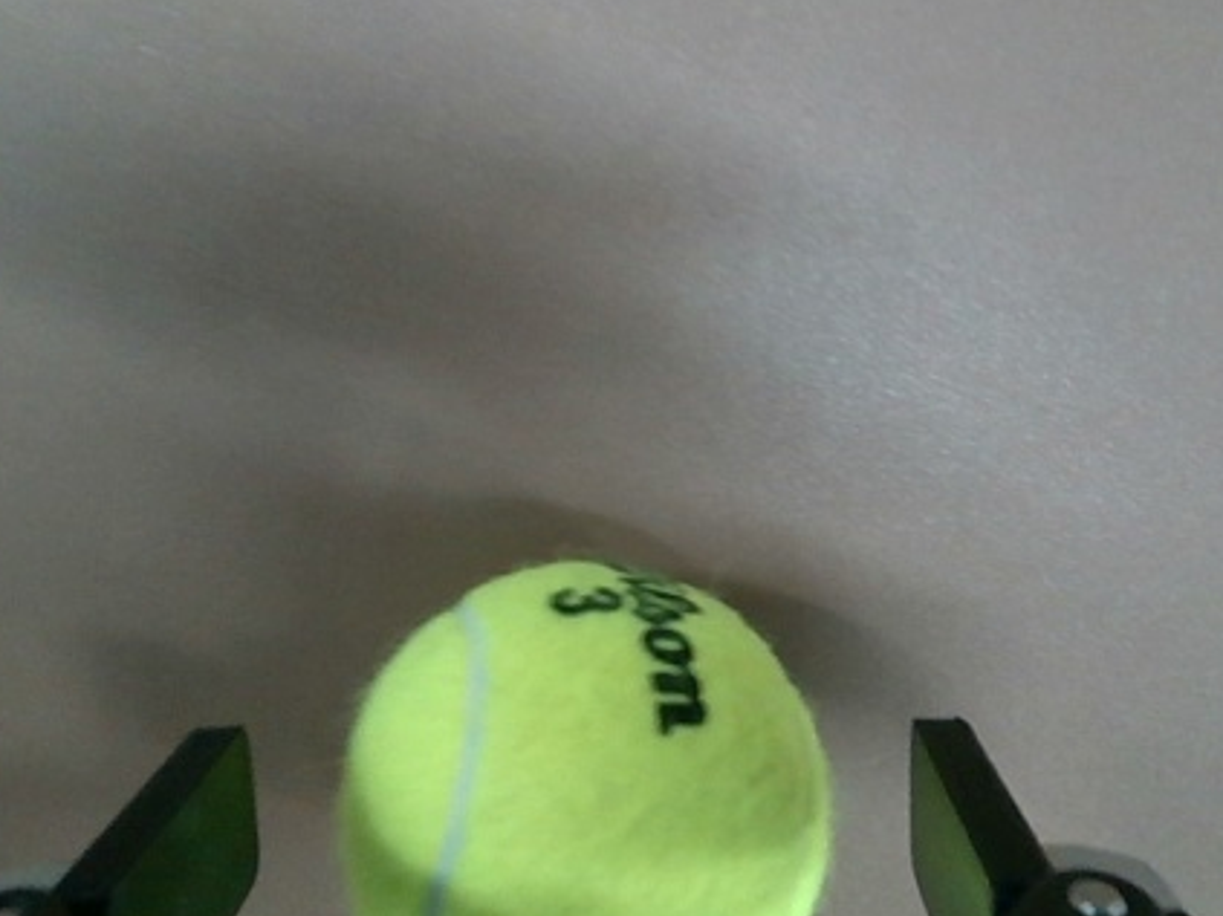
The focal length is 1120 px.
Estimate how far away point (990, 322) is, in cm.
19.3
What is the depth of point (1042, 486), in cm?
19.6
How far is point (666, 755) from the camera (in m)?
0.14
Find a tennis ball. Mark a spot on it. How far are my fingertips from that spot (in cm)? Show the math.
Where the fingertips would meet: pixel (583, 764), depth ≈ 16.4 cm
Tennis ball: pixel (582, 813), depth ≈ 13.5 cm
Ahead = object depth - fingertip depth = 13.5 - 16.4 = -2.9 cm
Right of the fingertips ≈ 0.2 cm
Down from the fingertips ≈ -0.5 cm
Straight-line distance = sqrt(ahead^2 + right^2 + down^2) = sqrt((-2.9)^2 + 0.2^2 + (-0.5)^2) = 2.9 cm
